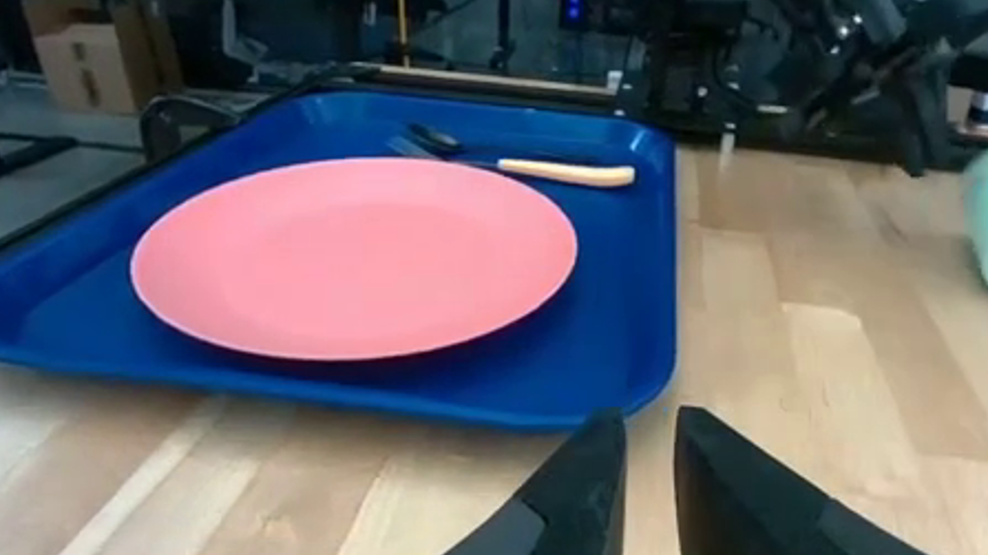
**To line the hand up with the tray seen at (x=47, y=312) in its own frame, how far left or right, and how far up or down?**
The in-plane displacement from the gripper axis to the tray seen at (x=47, y=312) amounts to 300 mm to the left and 73 mm down.

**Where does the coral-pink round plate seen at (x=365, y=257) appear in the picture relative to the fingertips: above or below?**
The coral-pink round plate seen at (x=365, y=257) appears above the fingertips in the picture.

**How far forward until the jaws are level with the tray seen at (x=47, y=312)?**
Projected onto the approach axis, the distance from the fingertips to the tray comes to 264 mm.

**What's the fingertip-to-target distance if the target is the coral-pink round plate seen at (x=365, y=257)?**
The distance separating the coral-pink round plate from the fingertips is 381 mm.

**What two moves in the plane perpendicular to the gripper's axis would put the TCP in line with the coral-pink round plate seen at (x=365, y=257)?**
In the gripper's own frame, pointing the fingers straight at the coral-pink round plate seen at (x=365, y=257) calls for a shift of 149 mm to the left and 65 mm down.

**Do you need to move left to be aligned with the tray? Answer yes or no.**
Yes

